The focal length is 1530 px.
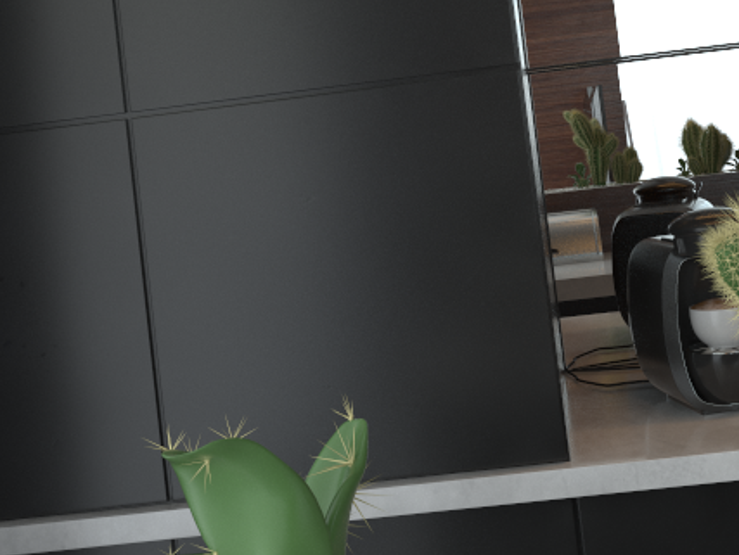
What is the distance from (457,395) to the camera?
2222 millimetres

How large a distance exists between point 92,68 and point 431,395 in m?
0.68

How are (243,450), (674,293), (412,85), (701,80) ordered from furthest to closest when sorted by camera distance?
(701,80) → (674,293) → (412,85) → (243,450)

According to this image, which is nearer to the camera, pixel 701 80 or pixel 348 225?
pixel 348 225

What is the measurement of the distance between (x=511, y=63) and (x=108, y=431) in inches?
30.9

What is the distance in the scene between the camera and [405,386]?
7.31 feet

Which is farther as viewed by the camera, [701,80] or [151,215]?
[701,80]

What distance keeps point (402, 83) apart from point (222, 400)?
1.71 feet

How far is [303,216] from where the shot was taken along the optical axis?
222cm

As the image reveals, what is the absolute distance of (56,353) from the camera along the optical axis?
2281 mm

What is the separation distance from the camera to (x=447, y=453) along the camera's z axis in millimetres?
2234

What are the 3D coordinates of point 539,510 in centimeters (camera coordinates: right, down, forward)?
(24, 32, 223)

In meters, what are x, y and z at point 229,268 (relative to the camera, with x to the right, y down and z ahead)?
(-0.20, -0.01, 2.24)

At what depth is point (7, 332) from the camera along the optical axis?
229 cm

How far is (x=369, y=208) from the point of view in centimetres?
220

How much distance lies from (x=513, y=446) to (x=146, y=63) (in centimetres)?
76

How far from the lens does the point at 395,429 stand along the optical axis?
2238 mm

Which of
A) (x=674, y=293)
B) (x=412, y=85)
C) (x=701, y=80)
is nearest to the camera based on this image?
(x=412, y=85)

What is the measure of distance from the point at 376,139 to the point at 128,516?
63 cm

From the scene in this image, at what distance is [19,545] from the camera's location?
7.51 ft

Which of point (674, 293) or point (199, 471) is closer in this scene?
point (199, 471)

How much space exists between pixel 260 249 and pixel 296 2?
1.18 feet

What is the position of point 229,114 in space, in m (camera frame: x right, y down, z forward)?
(-0.20, -0.23, 2.21)
